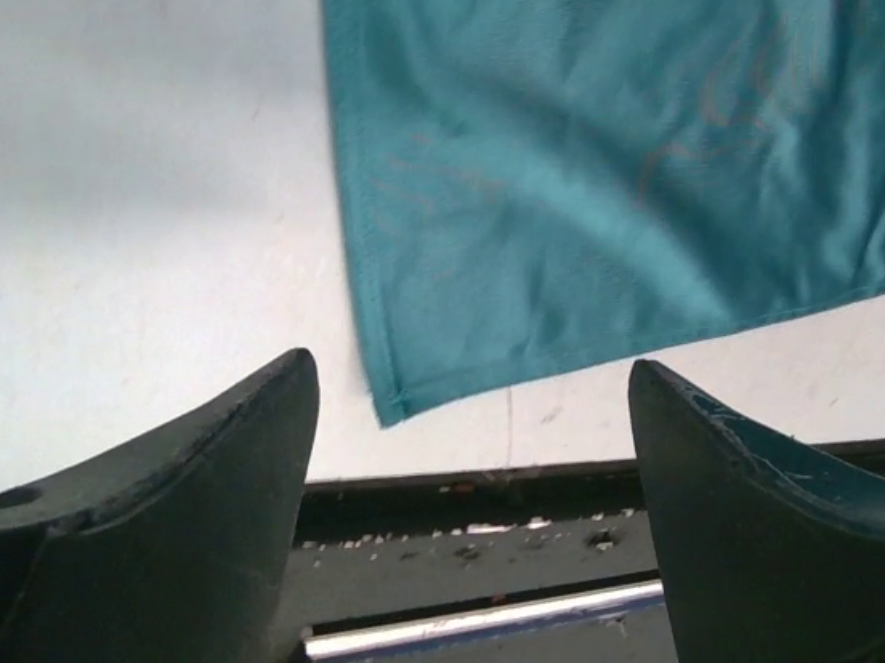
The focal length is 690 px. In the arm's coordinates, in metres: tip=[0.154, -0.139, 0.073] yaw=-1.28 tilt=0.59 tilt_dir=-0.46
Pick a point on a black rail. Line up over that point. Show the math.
Black rail: at (480, 534)
Spot straight below the gripper: (376, 264)
Gap right in the image: about 0.035 m
Gap up in the image: about -0.125 m
Image right, in the arm's axes = (cos(yaw), sin(yaw)) = (cos(-1.28), sin(-1.28)) = (0.287, -0.958)
Image up, in the arm's axes = (-sin(yaw), cos(yaw)) = (0.958, 0.287)
Move = gap right * image right + gap up * image up = 0.035 * (0.287, -0.958) + (-0.125) * (0.958, 0.287) = (-0.110, -0.069) m
New position = tip + move = (0.154, -0.139) + (-0.110, -0.069) = (0.044, -0.208) m
Length of the move = sqrt((-0.110)^2 + (-0.069)^2) = 0.130 m
Lined up to begin with (within 0.02 m)? 0.130 >= 0.02, so no
